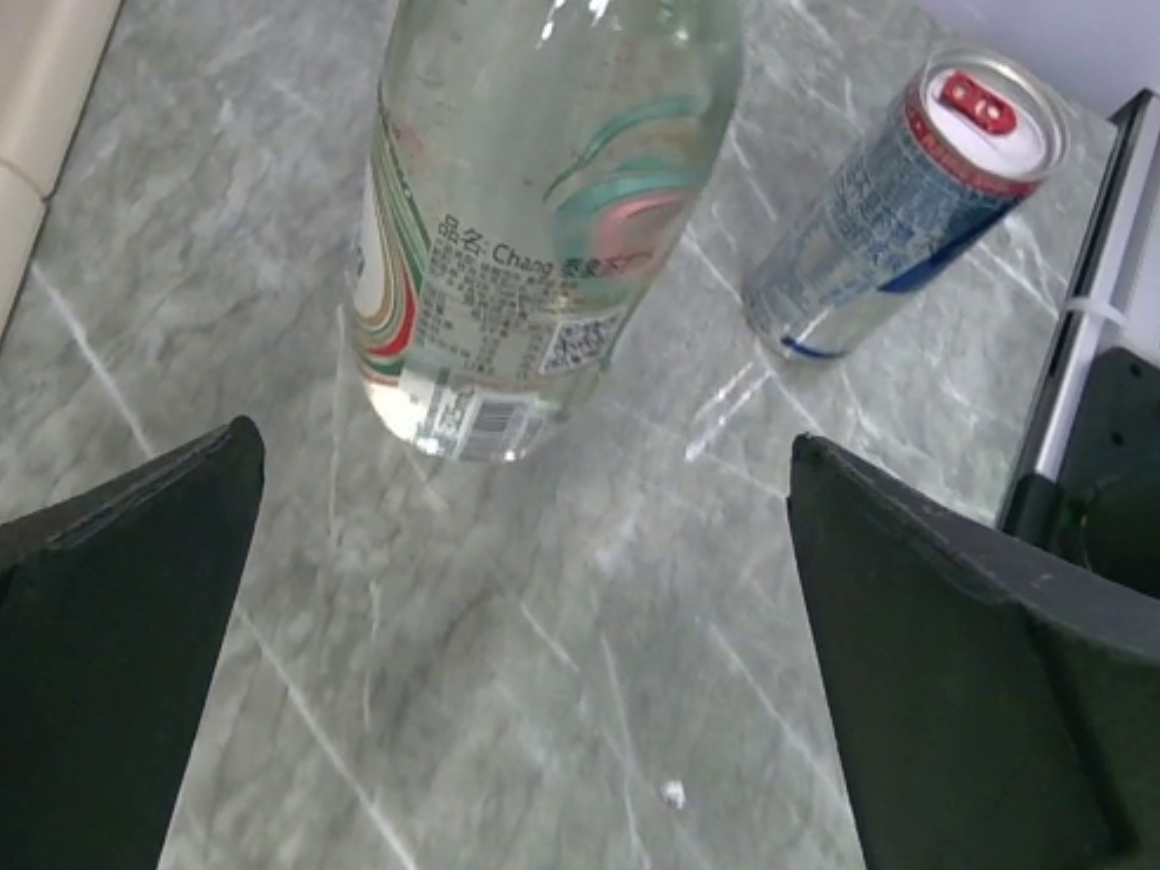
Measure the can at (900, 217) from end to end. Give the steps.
Physical size ≈ 13.6 cm
Endpoints: (781, 352), (1027, 75)
Apparent size = √((1027 - 781)² + (352 - 75)²) = 370 px
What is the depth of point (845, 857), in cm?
30.4
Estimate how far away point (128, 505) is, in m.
0.107
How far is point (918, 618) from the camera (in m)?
0.095
